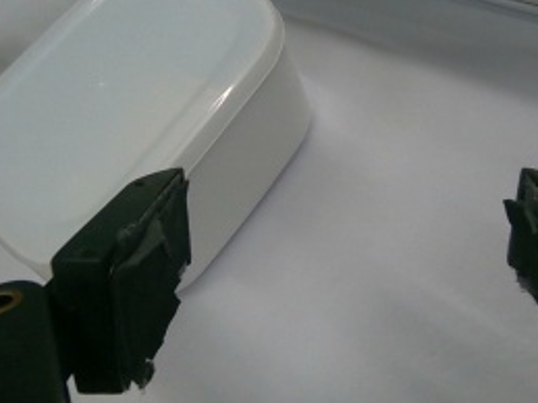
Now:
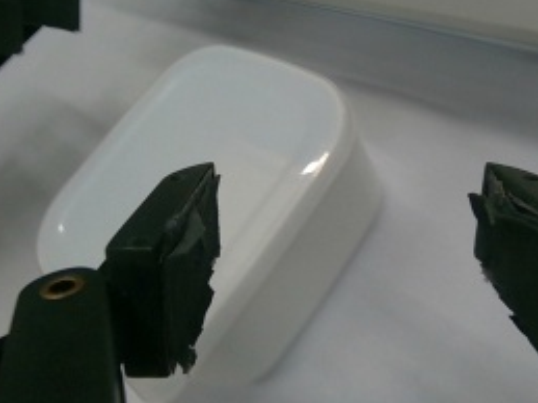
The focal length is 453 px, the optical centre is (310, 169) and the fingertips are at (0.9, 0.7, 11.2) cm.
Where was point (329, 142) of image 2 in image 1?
[252, 57]
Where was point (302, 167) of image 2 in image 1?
[219, 87]
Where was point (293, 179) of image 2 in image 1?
[208, 100]
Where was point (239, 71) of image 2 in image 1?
out of view
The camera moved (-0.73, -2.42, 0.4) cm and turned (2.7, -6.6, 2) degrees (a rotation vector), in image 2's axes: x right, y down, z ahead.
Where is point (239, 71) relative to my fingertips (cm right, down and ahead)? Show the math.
In image 1: out of view, so can't triangulate
Depth by eye ≈ 19.1 cm
Right of the camera = (x − centre x) × depth ÷ focal length = (239 − 310) × 19.1 ÷ 453 = -3.0 cm
Down from the camera = (y − centre y) × depth ÷ focal length = (71 − 169) × 19.1 ÷ 453 = -4.1 cm
From the fingertips = (right, down, depth) − fingertips = (-3.0, -4.1, 19.1) − (0.9, 0.7, 11.2) = (-3.9, -4.8, 7.9) cm
If I closed now, would that point be between the fingertips? no
